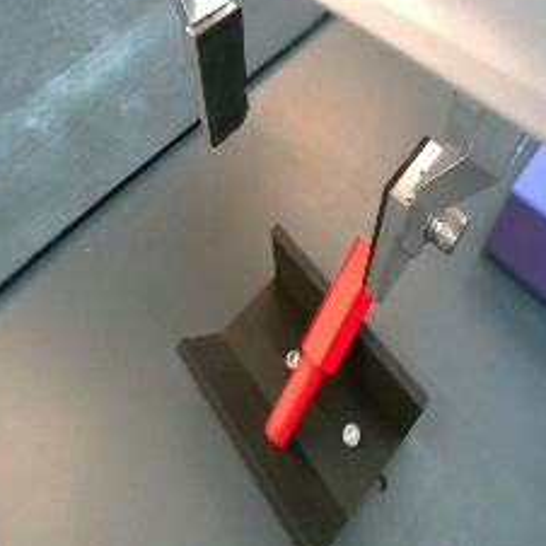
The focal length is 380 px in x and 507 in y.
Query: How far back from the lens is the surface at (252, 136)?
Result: ~344 millimetres
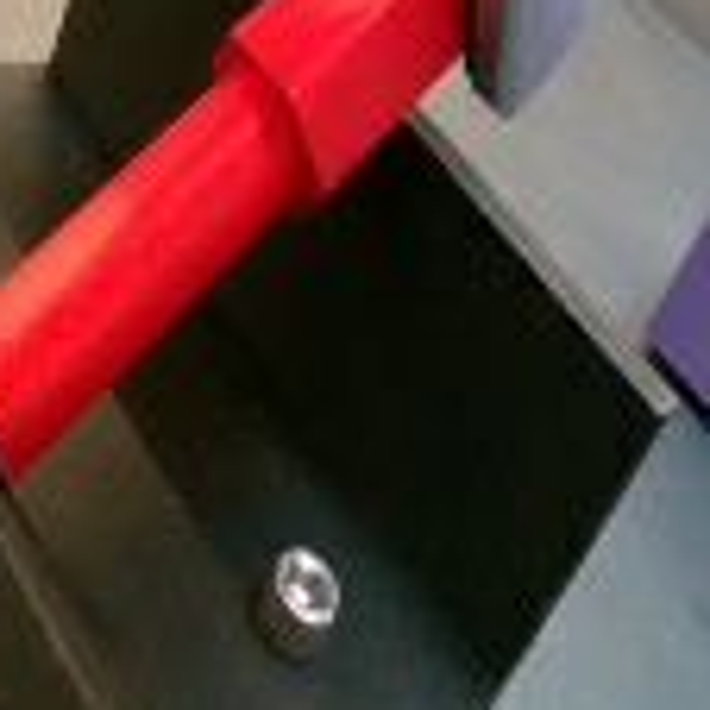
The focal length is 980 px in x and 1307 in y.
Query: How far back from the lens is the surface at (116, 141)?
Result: ~178 millimetres
